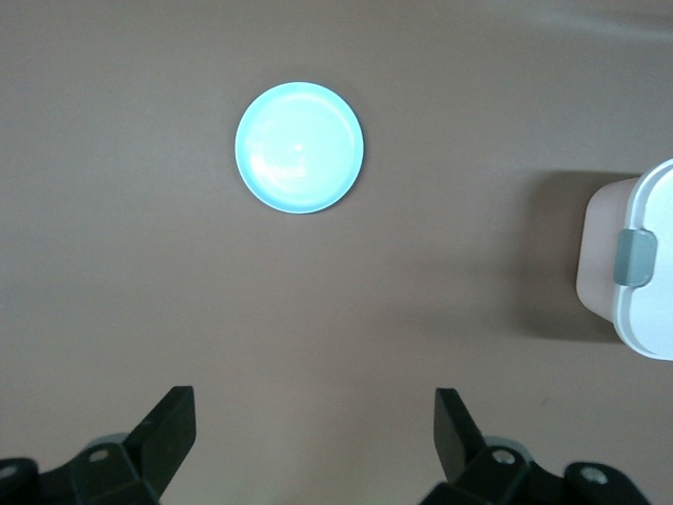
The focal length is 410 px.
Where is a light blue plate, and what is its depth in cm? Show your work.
Position in the image: (300, 147)
Endpoints: (299, 82), (299, 214)
Apparent span = 214 − 82 = 132 px
Actual span ≈ 18.8 cm
Depth = focal length × actual span / apparent span = 410 × 18.8 / 132 = 58.4 cm
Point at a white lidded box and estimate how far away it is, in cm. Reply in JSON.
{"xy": [636, 263], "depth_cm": 45.8}
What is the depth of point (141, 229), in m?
0.627
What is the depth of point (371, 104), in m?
0.596
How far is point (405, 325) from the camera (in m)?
0.637
